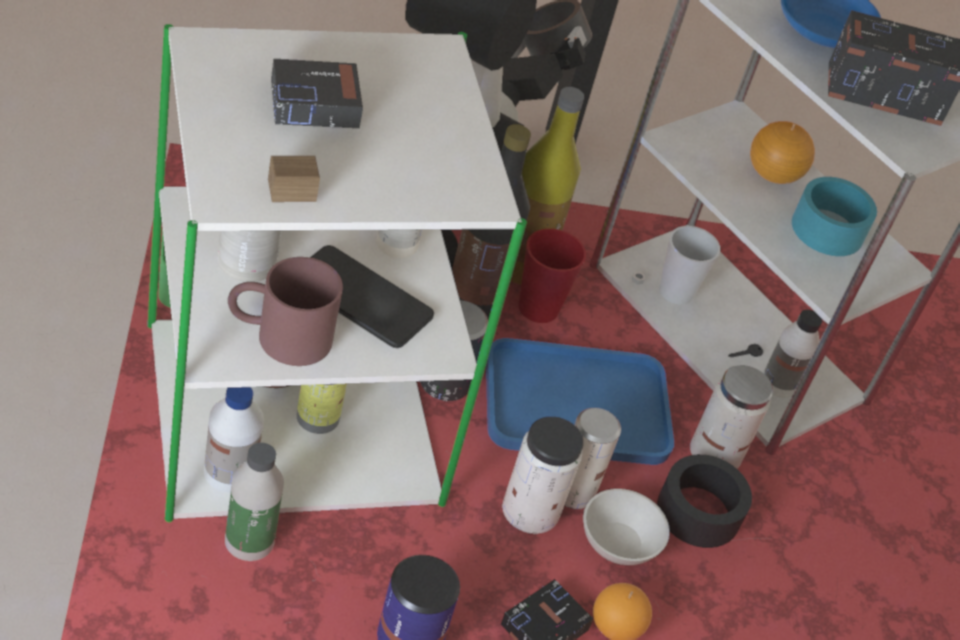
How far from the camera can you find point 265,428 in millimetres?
1887

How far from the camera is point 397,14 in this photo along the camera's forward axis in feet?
12.50

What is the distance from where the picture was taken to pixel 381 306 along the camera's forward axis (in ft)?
5.69

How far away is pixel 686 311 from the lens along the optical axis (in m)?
2.16

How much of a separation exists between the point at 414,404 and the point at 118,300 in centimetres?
122.5

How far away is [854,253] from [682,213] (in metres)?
1.56

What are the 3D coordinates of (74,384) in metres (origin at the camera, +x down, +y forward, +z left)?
(0.116, 2.853, 0.731)

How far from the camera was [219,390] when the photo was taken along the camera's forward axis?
191.4 cm

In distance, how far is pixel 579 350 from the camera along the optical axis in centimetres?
206.5

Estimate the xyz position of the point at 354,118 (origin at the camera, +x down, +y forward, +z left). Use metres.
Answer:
(-0.202, 1.583, 0.126)

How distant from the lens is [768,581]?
1.88 m

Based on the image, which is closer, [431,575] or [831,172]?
[431,575]

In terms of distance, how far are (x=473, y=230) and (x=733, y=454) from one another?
1.393 feet

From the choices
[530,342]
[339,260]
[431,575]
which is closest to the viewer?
[431,575]

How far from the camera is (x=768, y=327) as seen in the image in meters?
2.17

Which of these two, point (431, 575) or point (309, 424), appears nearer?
point (431, 575)

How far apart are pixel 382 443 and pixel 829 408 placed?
23.91 inches
